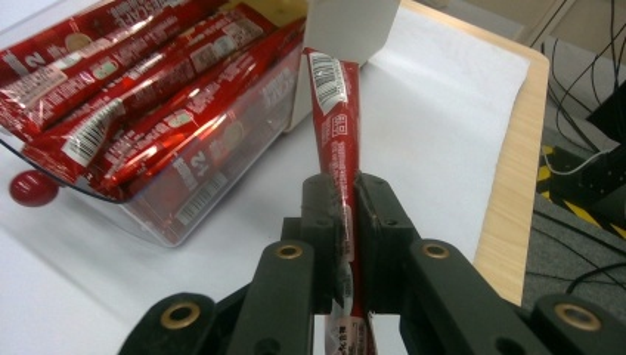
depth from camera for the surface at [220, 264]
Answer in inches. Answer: 6.7 inches
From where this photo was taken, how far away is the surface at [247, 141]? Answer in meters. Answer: 0.173 meters
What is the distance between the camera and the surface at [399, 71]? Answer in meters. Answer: 0.317 meters
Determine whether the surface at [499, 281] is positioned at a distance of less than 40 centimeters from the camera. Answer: yes
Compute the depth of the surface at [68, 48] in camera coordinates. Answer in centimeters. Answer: 16.9 centimeters
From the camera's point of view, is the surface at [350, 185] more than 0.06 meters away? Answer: yes
